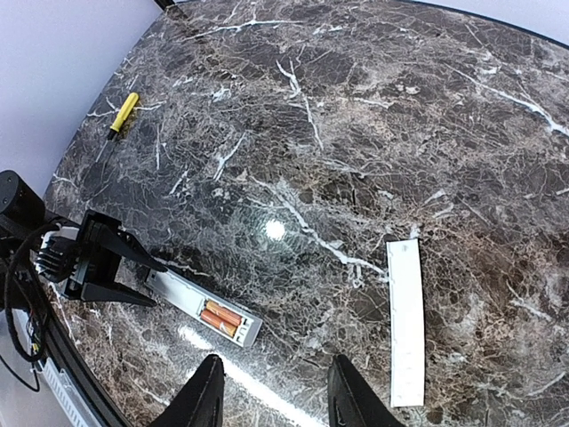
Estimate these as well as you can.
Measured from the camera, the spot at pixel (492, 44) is 0.276 m away.
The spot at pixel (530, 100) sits 0.241 m from the camera.
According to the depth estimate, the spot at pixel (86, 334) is 0.383 m from the camera.
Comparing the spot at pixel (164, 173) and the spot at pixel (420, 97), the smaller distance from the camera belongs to the spot at pixel (420, 97).
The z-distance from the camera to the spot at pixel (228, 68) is 0.430 m.
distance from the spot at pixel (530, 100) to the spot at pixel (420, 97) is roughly 0.135 m
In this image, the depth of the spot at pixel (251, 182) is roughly 0.345 m.
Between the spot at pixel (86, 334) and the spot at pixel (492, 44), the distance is 0.701 m.
